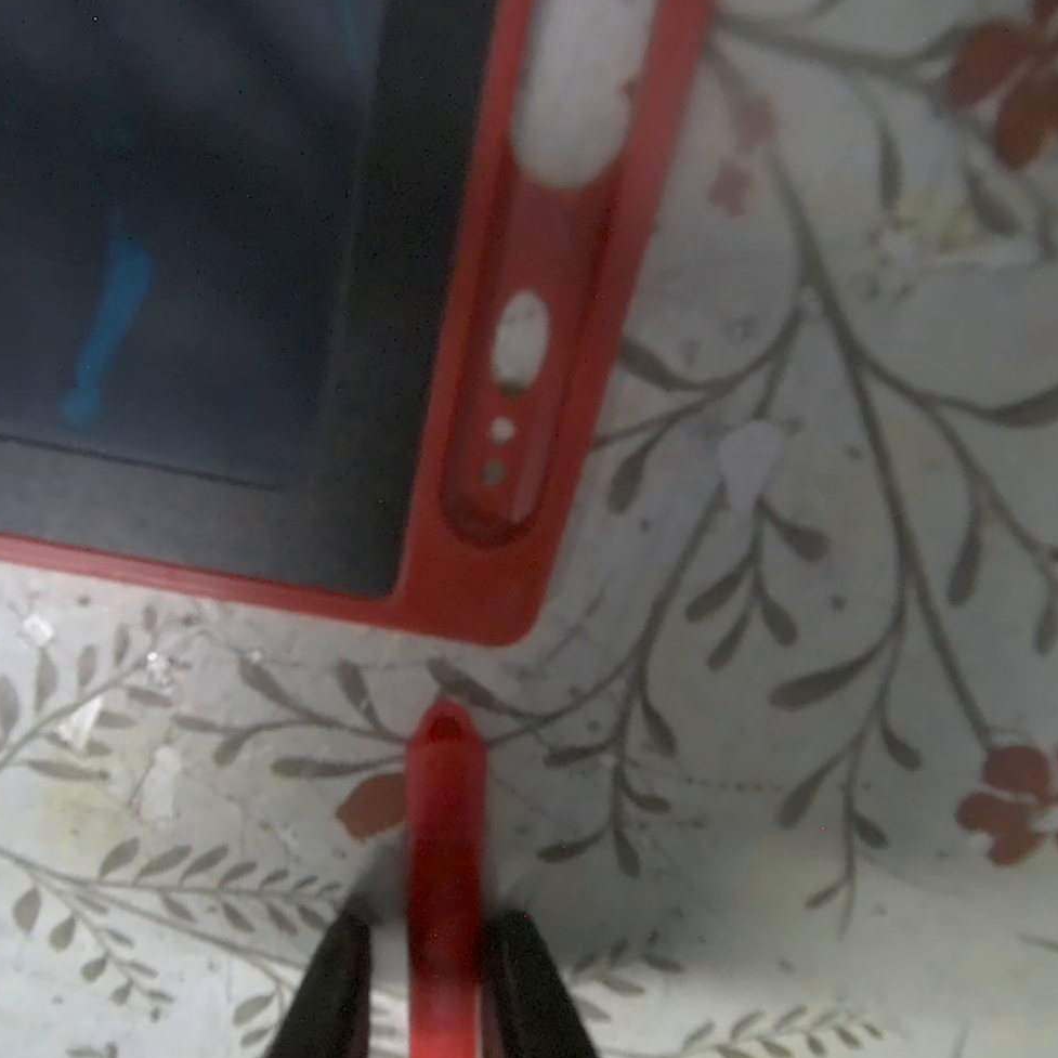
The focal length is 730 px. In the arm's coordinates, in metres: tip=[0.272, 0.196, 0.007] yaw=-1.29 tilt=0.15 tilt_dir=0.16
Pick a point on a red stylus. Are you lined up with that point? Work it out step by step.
Red stylus: pixel (446, 754)
Spot straight below the gripper: (445, 957)
Error right in the picture ≈ 0.001 m
Error up in the picture ≈ 0.031 m
Picture right, in the arm's axes = (cos(yaw), sin(yaw)) = (cos(-1.29), sin(-1.29)) = (0.277, -0.961)
Picture up, in the arm's axes = (-sin(yaw), cos(yaw)) = (0.961, 0.277)
Move = error right × picture right + error up × picture up = 0.001 × (0.277, -0.961) + 0.031 × (0.961, 0.277) = (0.030, 0.008) m
Target = tip + move = (0.272, 0.196) + (0.030, 0.008) = (0.302, 0.204) m
Distance to move = √(0.030² + 0.008²) = 0.031 m
Lined up (within 0.02 m)? 0.031 ≥ 0.02, so no
